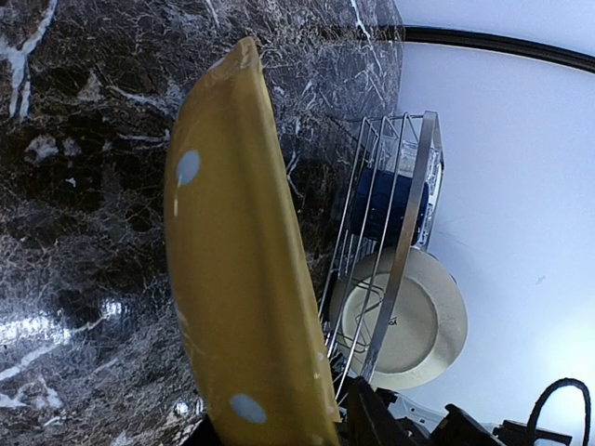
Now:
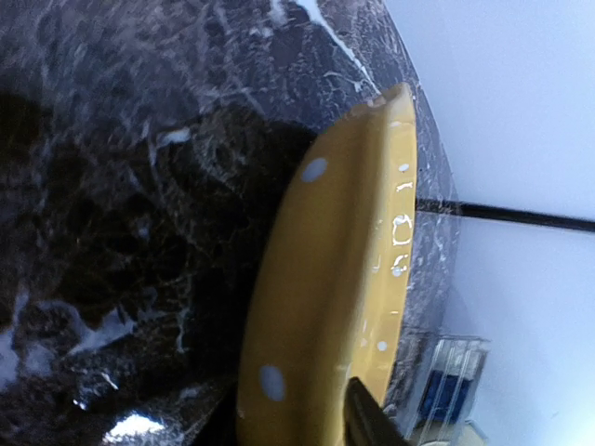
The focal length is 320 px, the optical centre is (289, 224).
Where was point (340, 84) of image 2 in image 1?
out of view
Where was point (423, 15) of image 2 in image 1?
out of view
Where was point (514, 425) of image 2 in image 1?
[492, 288]
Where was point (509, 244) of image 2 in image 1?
[467, 69]
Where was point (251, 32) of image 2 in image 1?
out of view
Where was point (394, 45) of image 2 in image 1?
out of view
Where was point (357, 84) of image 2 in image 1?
out of view
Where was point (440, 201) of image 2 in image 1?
out of view
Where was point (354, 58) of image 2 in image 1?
out of view
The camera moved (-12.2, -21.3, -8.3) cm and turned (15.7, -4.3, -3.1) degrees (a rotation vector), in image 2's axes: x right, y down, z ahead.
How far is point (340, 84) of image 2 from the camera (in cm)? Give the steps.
In image 1: out of view, so can't triangulate
Estimated depth ≈ 15.1 cm
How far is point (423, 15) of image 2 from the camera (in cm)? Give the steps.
In image 1: out of view, so can't triangulate
Estimated depth ≈ 22.4 cm
